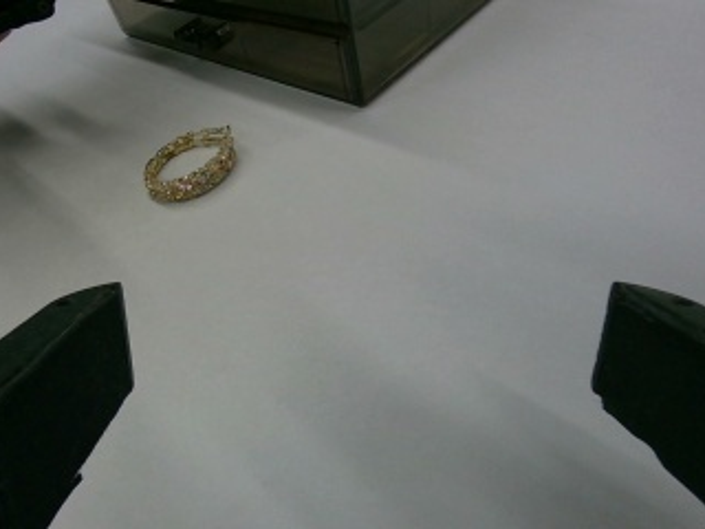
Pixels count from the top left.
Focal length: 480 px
what depth is pixel column 662, row 437 at
[cm] -> 7.8
Would pixel column 527, row 417 be farther from the viewpoint than pixel column 428, row 36? True or false? -> False
Distance to pixel column 280, row 117 exceeds distance to pixel column 228, row 206 by how much (cm)? -> 3.6
Estimate how far pixel column 428, row 36 lies from pixel column 701, row 446 in the physical scene. [cm] -> 22.0
Find the distance between pixel column 662, row 437 and pixel column 280, row 117. [cm] -> 20.3
depth from camera for pixel column 657, row 303
[cm] -> 7.7
